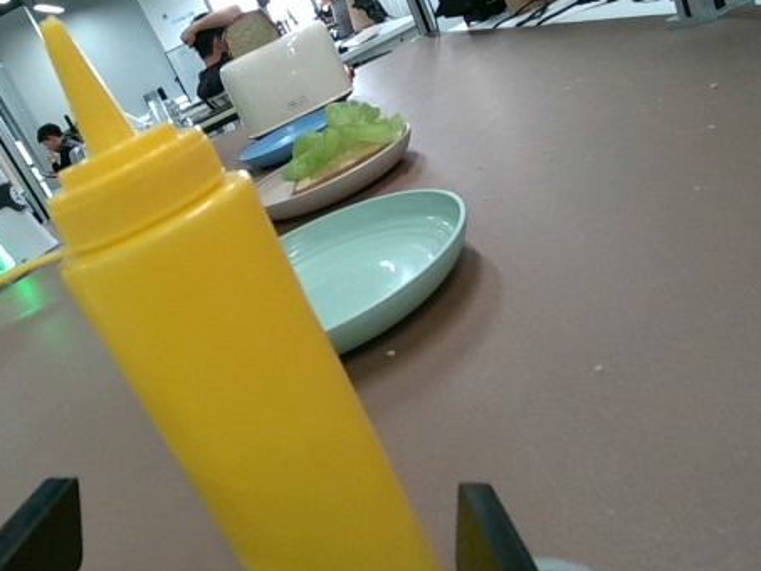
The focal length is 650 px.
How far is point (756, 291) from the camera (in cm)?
24.4
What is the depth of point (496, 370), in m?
0.273
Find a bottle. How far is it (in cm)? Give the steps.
Location: (230, 361)
Endpoints: (133, 389), (308, 303)
Apparent span = sqrt((308 - 133)^2 + (389 - 303)^2) = 195 px
Physical span: about 4.3 cm
Distance = focal length * physical span / apparent span = 650 * 4.3 / 195 = 14.3 cm
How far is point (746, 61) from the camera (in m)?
0.476
